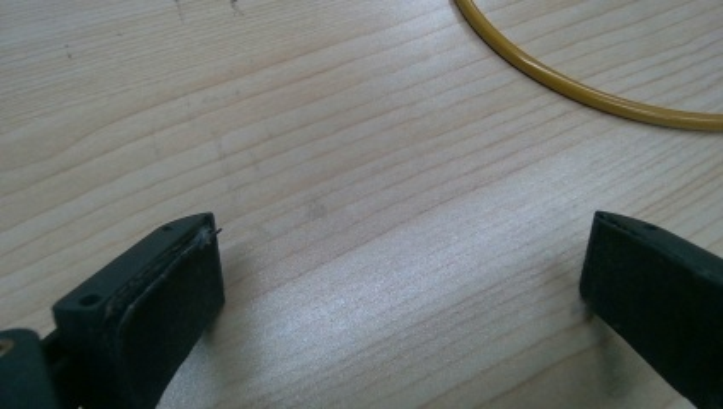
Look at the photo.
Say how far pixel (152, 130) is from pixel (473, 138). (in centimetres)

11.8 cm

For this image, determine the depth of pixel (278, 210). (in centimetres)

12.3 cm

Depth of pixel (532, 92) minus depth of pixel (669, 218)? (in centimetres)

2.4 cm

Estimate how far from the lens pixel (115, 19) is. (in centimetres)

15.8 cm

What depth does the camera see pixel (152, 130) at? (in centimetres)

13.6 cm

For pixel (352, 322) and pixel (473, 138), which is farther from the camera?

pixel (473, 138)

